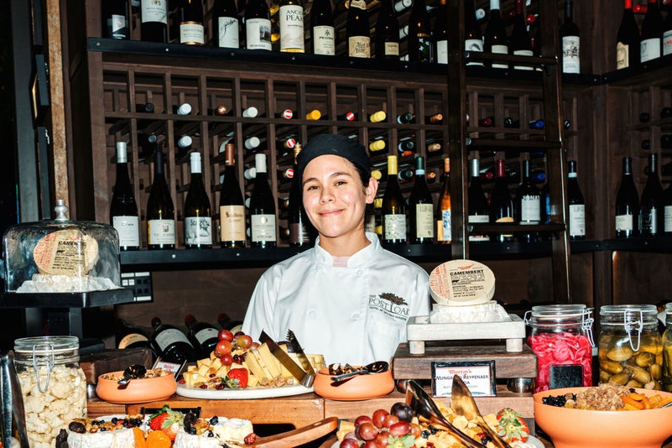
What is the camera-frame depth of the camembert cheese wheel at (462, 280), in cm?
198.4
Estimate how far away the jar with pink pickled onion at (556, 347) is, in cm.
196.9
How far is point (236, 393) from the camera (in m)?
1.841
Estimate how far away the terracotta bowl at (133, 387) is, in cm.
186.0
